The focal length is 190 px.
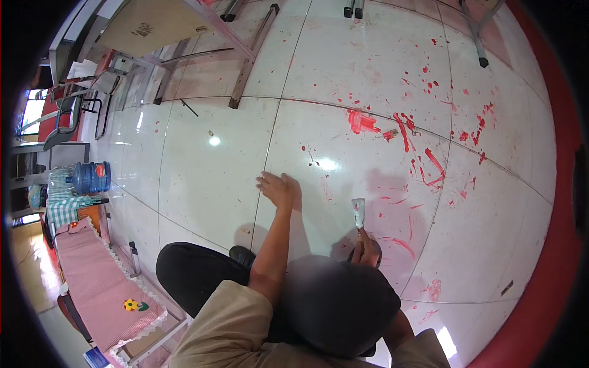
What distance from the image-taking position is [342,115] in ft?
1.82

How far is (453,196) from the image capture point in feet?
1.61

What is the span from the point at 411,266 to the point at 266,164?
2.067ft

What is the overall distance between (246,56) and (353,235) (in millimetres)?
766

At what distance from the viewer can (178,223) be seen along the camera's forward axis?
0.79 meters

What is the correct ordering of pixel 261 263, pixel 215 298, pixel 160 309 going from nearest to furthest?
pixel 215 298 < pixel 261 263 < pixel 160 309

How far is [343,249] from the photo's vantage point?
0.59 metres

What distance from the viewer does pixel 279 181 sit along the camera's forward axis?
0.55 meters

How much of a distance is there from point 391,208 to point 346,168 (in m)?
0.19

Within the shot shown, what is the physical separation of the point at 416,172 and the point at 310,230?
15.75 inches

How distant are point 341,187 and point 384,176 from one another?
0.14m

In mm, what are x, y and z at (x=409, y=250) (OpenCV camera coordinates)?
(374, 201, 545)

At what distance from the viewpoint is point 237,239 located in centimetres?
69.2

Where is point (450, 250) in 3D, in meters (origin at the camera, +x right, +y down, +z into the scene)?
(0.560, 0.218, 0.509)

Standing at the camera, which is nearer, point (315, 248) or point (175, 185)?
point (315, 248)

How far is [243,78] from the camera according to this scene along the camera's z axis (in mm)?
595

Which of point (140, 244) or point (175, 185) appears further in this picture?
point (140, 244)

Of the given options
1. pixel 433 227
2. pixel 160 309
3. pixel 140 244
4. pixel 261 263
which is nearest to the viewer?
pixel 261 263

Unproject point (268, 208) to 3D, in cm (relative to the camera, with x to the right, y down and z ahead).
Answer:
(-10.8, 5.6, 65.4)

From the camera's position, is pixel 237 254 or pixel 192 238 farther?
pixel 192 238

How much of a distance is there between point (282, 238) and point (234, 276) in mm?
153

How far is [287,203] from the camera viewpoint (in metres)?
0.51

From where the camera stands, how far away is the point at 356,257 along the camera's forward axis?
0.50 metres
